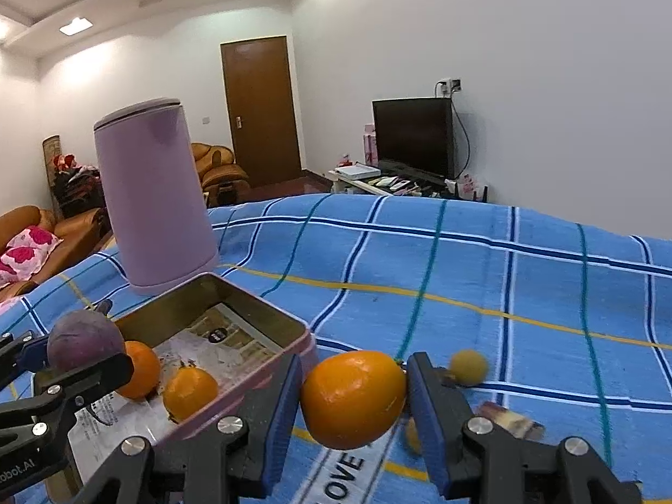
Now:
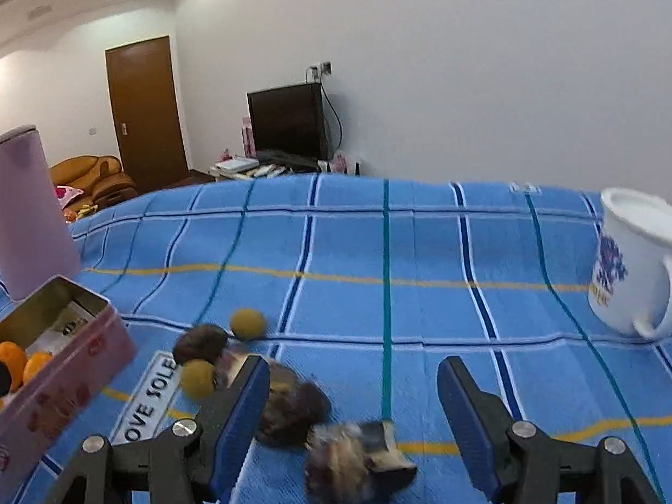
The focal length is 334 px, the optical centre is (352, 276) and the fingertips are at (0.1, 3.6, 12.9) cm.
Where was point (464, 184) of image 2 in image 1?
[645, 239]
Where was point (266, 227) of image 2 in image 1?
[462, 256]
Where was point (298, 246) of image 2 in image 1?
[499, 283]
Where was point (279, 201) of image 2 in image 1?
[475, 229]
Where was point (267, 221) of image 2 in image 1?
[463, 249]
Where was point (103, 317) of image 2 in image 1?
[303, 343]
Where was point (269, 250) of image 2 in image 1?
[467, 282]
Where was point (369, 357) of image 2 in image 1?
[588, 414]
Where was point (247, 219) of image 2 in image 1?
[441, 244]
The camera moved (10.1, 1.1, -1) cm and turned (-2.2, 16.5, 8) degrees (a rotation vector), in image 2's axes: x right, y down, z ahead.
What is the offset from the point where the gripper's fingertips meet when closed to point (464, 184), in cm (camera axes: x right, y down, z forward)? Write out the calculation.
Match in image 1: (645, 239)
Lens distortion: too large to triangulate
Depth ~ 33.1 cm
Right of the camera ~ 11.9 cm
Down from the camera ~ -9.7 cm
Offset = (right, down, depth) - fingertips = (11.9, -9.7, 33.1) - (0.1, 3.6, 12.9) = (11.8, -13.3, 20.2) cm
Between the fingers? no
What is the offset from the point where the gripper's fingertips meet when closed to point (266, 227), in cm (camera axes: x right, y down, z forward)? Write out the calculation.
Match in image 1: (462, 256)
Lens distortion: too large to triangulate
Depth ~ 33.9 cm
Right of the camera ~ -9.0 cm
Down from the camera ~ -5.1 cm
Offset = (right, down, depth) - fingertips = (-9.0, -5.1, 33.9) - (0.1, 3.6, 12.9) = (-9.1, -8.7, 21.0) cm
Between the fingers? no
